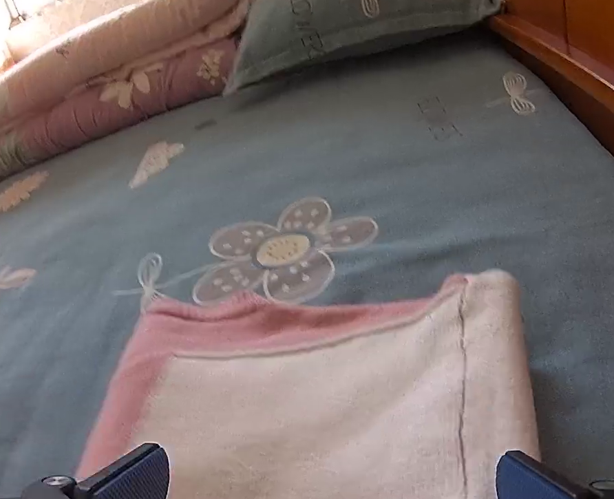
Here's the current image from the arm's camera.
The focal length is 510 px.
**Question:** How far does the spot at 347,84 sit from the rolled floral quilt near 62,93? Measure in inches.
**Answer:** 24.5 in

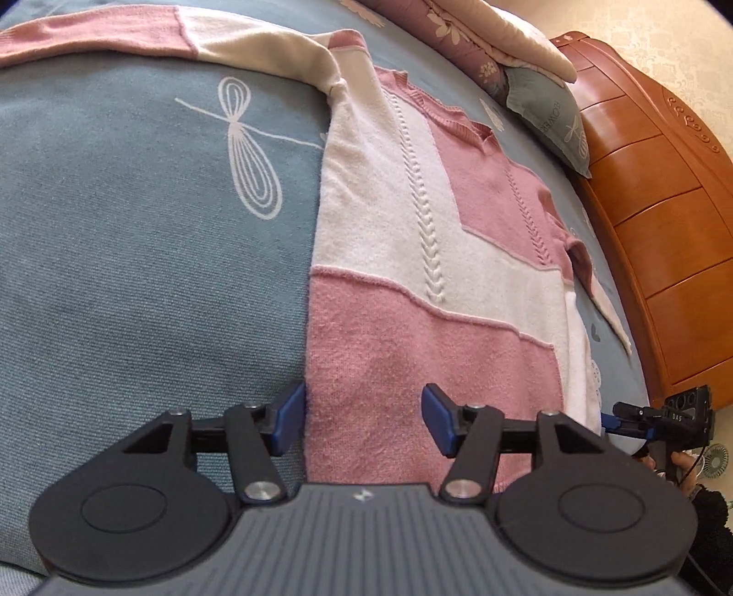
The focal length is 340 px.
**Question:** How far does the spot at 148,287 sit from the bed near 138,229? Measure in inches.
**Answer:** 1.2 in

